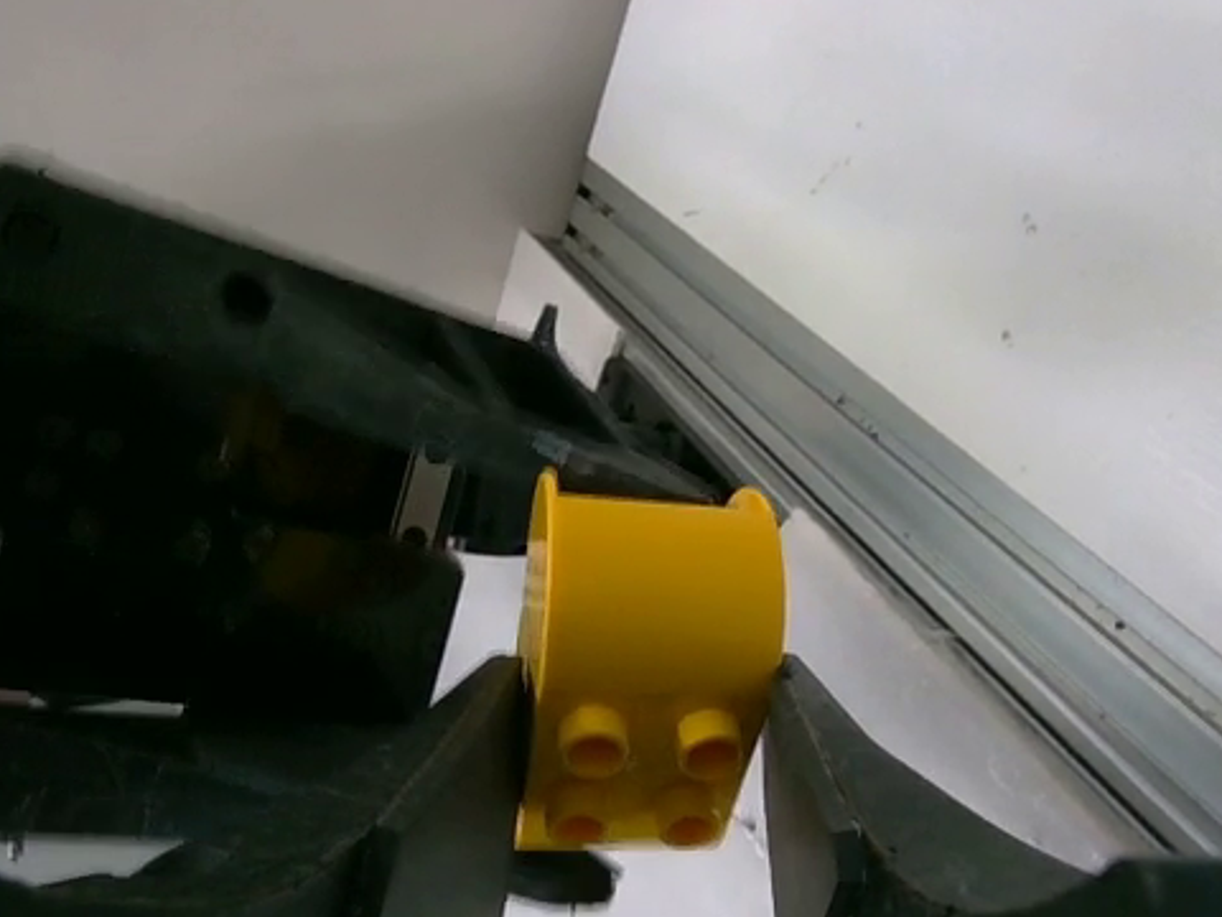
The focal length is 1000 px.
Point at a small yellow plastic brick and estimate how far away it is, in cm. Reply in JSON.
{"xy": [650, 638], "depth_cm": 13.4}
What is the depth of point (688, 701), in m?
0.14
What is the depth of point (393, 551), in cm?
20.2
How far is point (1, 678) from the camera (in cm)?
17.3
